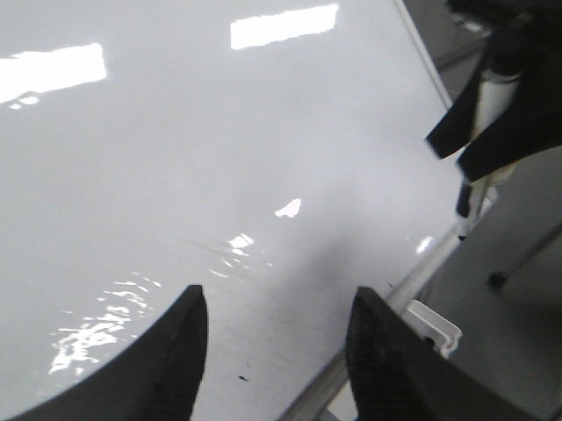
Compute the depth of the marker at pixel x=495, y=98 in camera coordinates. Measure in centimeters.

About 21.6cm.

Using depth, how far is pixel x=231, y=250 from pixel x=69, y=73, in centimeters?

About 15.4cm.

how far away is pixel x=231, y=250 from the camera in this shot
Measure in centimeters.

About 31.0cm.

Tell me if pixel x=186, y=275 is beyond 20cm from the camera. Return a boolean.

True

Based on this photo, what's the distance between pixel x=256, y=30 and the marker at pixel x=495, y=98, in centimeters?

About 22.9cm.

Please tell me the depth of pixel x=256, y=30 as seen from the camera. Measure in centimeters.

About 38.0cm.

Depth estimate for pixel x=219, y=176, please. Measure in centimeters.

About 31.9cm.

